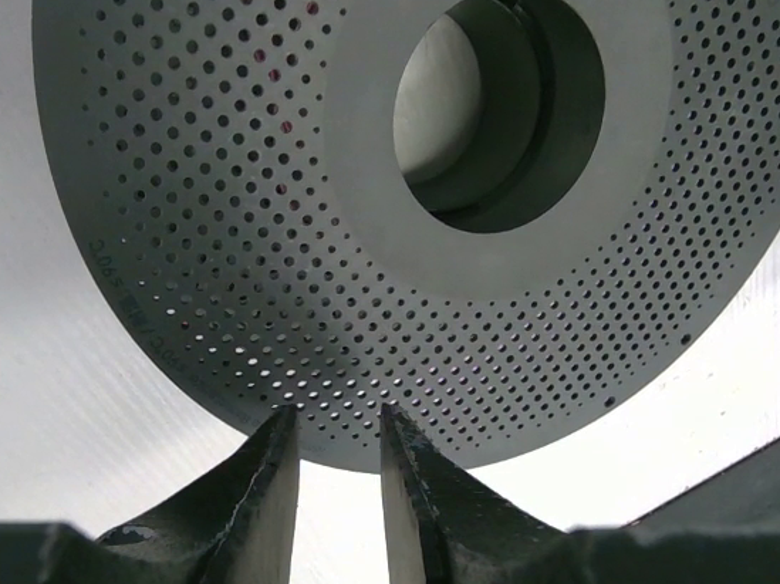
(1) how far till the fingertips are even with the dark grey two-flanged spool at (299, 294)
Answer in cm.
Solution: 2.8
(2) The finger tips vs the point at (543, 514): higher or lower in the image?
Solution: higher
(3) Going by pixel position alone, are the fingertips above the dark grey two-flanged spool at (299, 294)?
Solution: no
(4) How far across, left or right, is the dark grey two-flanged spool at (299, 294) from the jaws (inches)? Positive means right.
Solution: -0.5
